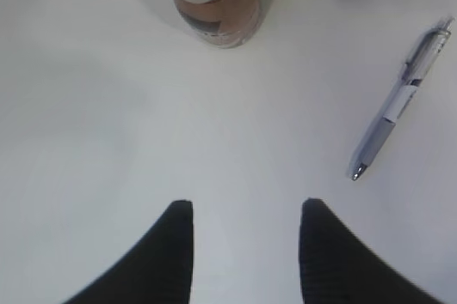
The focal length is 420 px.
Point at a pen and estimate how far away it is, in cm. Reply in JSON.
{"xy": [418, 66], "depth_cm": 33.6}
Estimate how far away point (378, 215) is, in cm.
34.7
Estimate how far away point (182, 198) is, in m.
0.365
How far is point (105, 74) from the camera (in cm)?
37.1
